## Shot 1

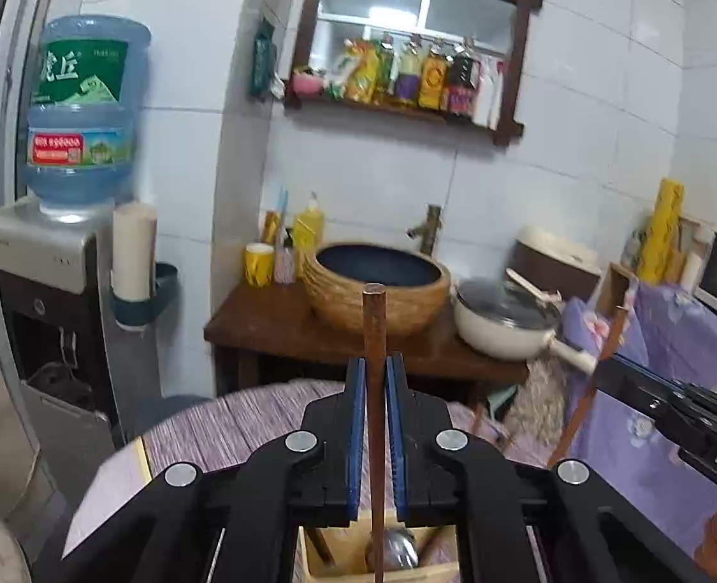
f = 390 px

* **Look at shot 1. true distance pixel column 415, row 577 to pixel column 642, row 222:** 1.490 meters.
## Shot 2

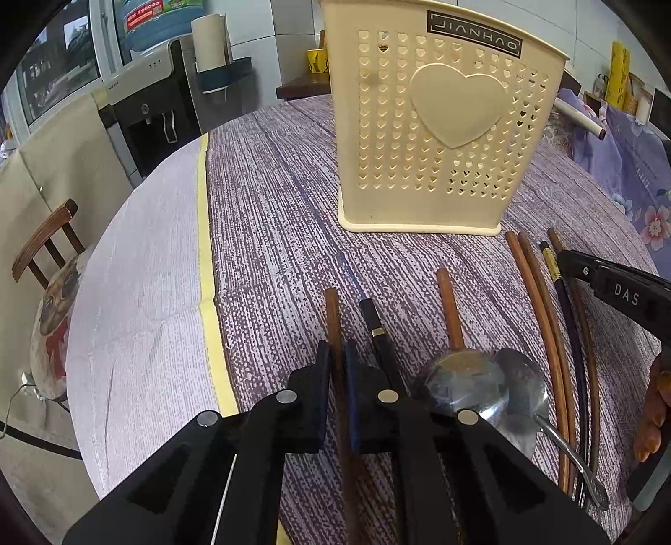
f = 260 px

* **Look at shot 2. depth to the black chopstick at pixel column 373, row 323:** 0.137 meters.
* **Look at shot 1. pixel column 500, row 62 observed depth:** 1.016 meters.
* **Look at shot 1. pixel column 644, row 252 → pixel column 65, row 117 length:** 1.632 meters.
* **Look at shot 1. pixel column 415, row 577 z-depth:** 0.264 meters.
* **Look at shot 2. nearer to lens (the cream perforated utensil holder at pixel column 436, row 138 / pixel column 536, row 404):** Pixel column 536, row 404.
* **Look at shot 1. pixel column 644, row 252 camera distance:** 1.071 meters.
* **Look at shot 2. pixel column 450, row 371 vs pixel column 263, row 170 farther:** Pixel column 263, row 170.
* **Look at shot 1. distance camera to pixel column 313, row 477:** 0.075 meters.
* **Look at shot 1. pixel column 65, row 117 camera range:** 0.516 meters.
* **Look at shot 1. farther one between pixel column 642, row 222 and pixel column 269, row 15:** Pixel column 642, row 222.
